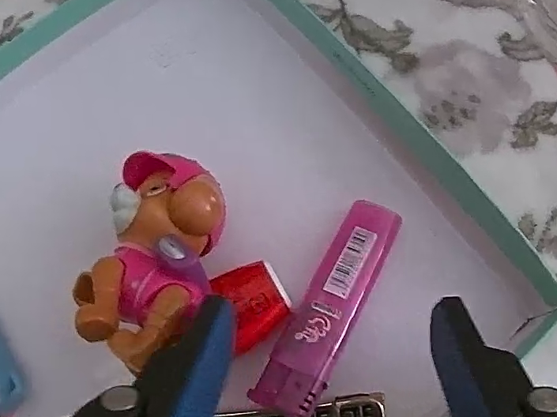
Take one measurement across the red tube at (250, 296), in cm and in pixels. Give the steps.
Real size ≈ 2.5 cm
Opposite edges: (240, 266), (265, 339)
Apparent size = √((265 − 240)² + (339 − 266)²) = 77 px
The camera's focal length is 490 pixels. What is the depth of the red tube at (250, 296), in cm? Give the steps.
Distance = focal length × real size / apparent size = 490 × 2.5 / 77 = 15.9 cm
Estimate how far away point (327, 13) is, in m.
0.226
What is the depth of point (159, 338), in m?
0.127
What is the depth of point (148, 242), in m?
0.141
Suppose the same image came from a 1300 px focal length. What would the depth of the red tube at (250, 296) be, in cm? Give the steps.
Distance = focal length × real size / apparent size = 1300 × 2.5 / 77 = 42.2 cm
